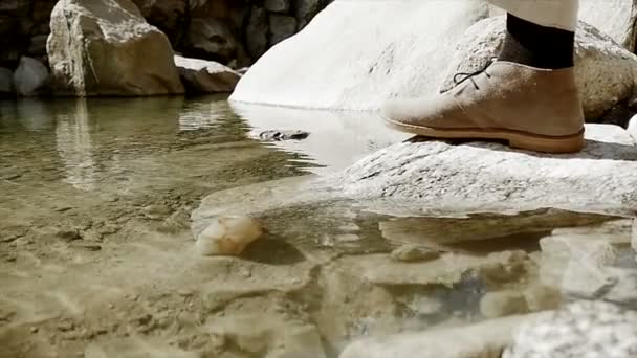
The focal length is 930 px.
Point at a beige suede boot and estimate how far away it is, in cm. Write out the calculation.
Pixel: (501, 109)
Endpoints: (383, 111), (580, 107)
Size in pixels = sqrt((580 - 383)**2 + (111 - 107)**2) = 197 px
Real size ~ 29.4 cm
Depth = focal length * real size / size in pixels = 930 * 29.4 / 197 = 138.8 cm
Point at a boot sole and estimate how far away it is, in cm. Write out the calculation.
Pixel: (500, 135)
Endpoints: (385, 120), (581, 146)
Size in pixels = sqrt((581 - 385)**2 + (146 - 120)**2) = 198 px
Real size ~ 29.8 cm
Depth = focal length * real size / size in pixels = 930 * 29.8 / 198 = 140.0 cm
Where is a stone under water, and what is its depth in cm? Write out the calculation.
Pixel: (228, 236)
Endpoints: (196, 245), (260, 226)
Size in pixels = sqrt((260 - 196)**2 + (245 - 226)**2) = 67 px
Real size ~ 8.4 cm
Depth = focal length * real size / size in pixels = 930 * 8.4 / 67 = 116.6 cm
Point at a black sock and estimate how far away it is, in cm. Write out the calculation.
Pixel: (536, 44)
Endpoints: (505, 38), (572, 52)
Size in pixels = sqrt((572 - 505)**2 + (52 - 38)**2) = 68 px
Real size ~ 10.0 cm
Depth = focal length * real size / size in pixels = 930 * 10.0 / 68 = 136.8 cm
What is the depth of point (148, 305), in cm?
103.4
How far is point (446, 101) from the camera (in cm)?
142.2
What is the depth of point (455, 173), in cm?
139.6
